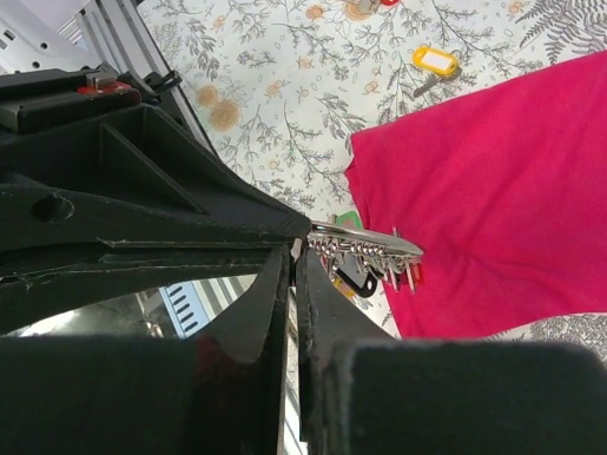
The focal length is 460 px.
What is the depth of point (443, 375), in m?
0.033
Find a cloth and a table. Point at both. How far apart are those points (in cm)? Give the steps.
Cloth: pixel (529, 192), depth ≈ 39.2 cm
Table: pixel (494, 21), depth ≈ 46.2 cm
Gap in the image plane ≈ 17.3 cm
Depth gap = 46.2 - 39.2 = 7.0 cm
Straight-line distance = √(gap in the image plane² + depth gap²) = √(17.3² + 7.0²) = 18.7 cm
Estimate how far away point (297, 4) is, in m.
0.556
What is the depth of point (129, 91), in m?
0.167
